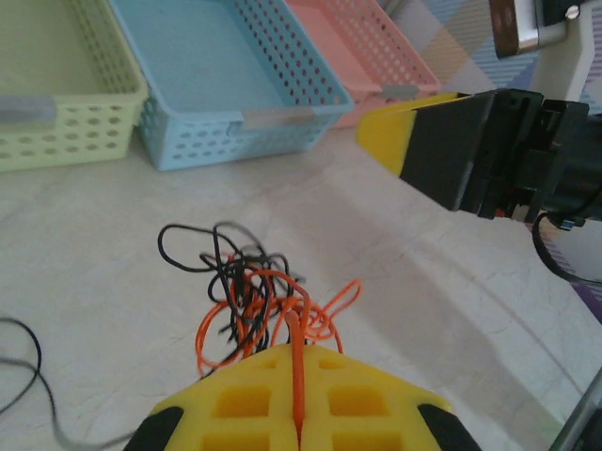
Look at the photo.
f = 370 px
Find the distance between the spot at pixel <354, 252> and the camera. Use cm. Around 39.7 cm.
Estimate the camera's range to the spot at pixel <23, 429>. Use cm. Around 21.2 cm.
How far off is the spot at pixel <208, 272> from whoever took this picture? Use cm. Around 31.3 cm.
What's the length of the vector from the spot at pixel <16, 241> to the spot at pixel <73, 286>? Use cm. Around 5.1 cm.
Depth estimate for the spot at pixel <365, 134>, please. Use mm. Around 203 mm.
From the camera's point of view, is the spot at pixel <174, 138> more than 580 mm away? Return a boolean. False
